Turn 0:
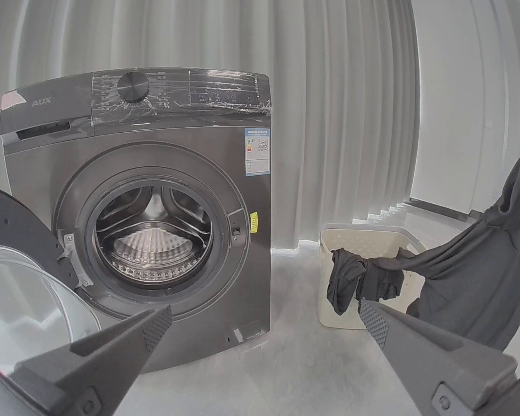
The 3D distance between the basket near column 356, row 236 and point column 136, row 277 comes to 818 mm.
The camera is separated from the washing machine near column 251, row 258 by 544 mm.
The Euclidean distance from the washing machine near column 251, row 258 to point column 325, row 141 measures 870 mm.
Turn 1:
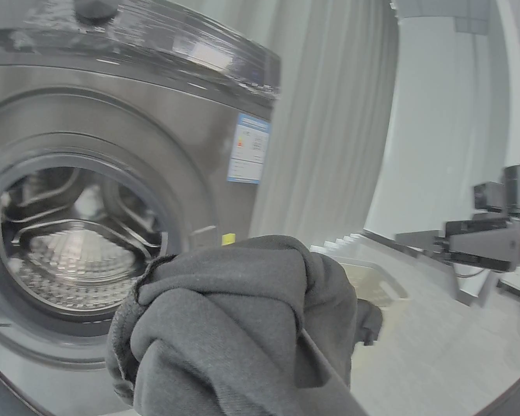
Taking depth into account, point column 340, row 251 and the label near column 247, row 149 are 1653 mm apart.
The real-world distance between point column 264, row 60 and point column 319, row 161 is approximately 1024 mm.
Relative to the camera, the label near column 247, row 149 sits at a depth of 324 mm.
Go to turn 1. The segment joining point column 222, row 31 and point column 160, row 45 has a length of 98 mm.
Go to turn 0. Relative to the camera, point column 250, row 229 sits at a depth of 516 mm.
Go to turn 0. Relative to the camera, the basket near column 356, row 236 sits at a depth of 805 mm.
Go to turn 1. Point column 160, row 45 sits 186 mm from the camera.
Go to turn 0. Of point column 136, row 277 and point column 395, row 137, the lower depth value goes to point column 136, row 277.
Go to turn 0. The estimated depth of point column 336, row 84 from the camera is 1060 mm.
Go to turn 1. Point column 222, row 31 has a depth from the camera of 231 mm.
